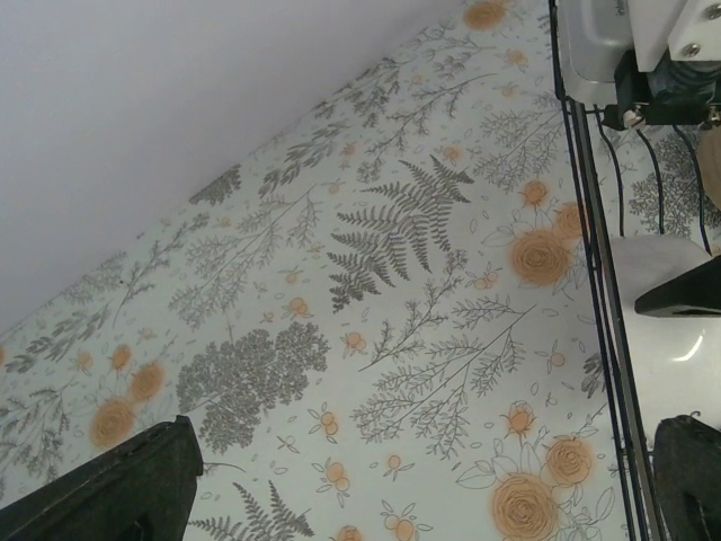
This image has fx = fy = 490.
fingertips to the small glossy white round bowl at (694, 360), forward component along the tool axis only? No need to be exact. 109 millimetres
What lateral offset do the fingertips have to make up to be aligned with the small glossy white round bowl at (694, 360)? No need to be exact. 122 millimetres to the right
